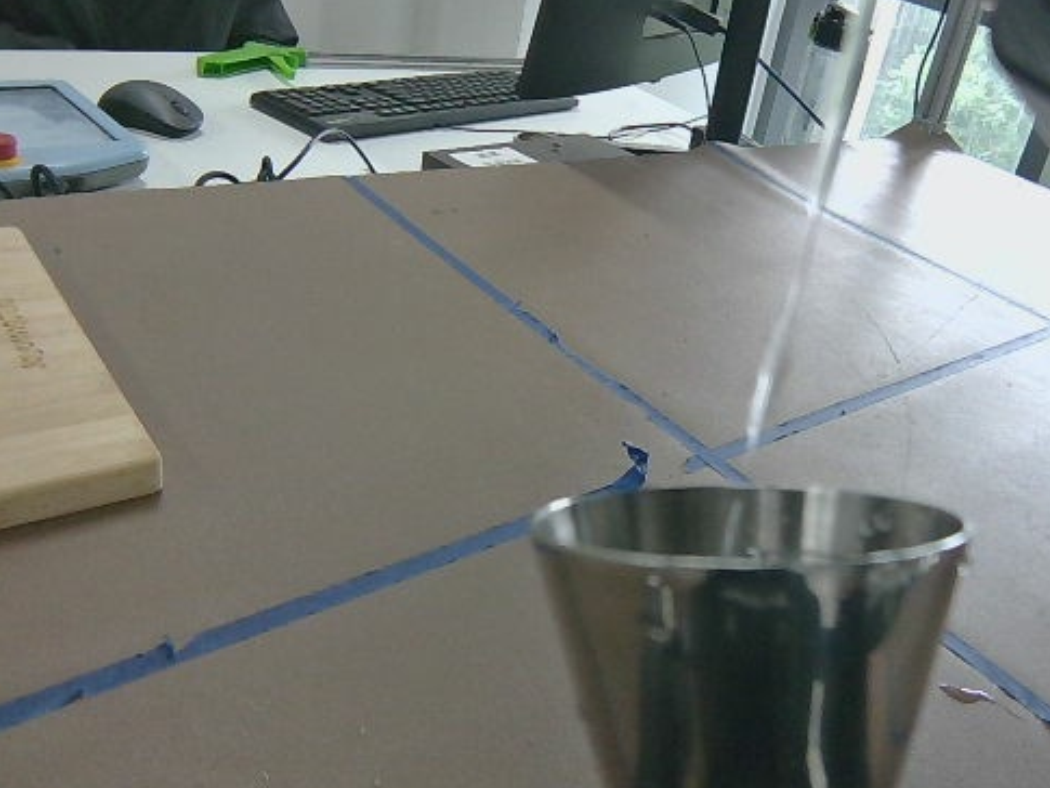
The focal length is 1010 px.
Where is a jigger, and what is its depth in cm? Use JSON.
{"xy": [750, 631], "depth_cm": 17.0}
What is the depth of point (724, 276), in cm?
74.3
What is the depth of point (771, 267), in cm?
77.6
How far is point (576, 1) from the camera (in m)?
0.91
